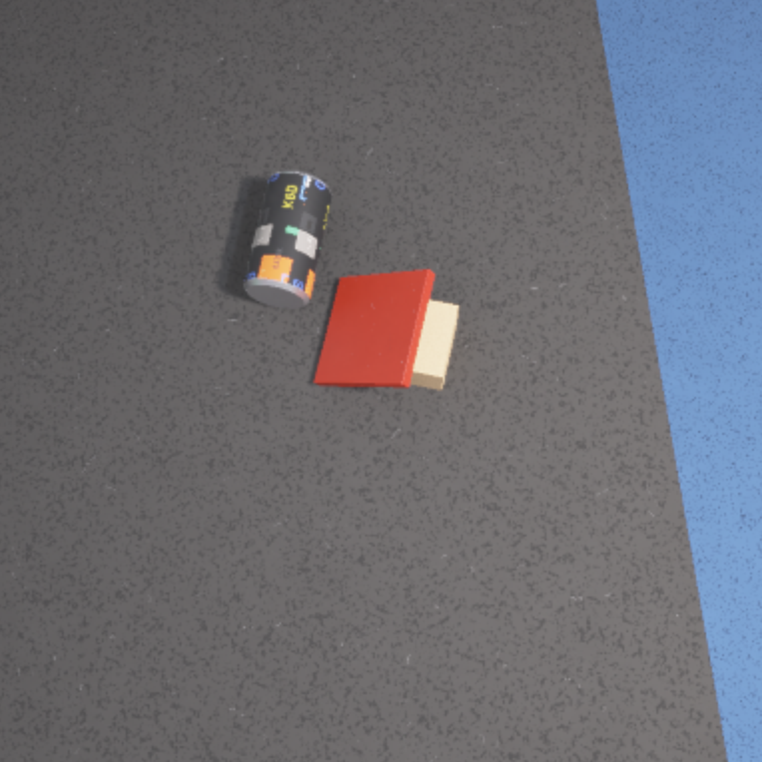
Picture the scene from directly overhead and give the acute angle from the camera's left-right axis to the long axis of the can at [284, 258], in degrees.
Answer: 79°.
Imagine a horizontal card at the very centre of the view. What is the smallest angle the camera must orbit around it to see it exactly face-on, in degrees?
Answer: 17°.
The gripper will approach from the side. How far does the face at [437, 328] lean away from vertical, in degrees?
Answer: 90°.
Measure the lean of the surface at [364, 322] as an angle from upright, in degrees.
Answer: 56°.
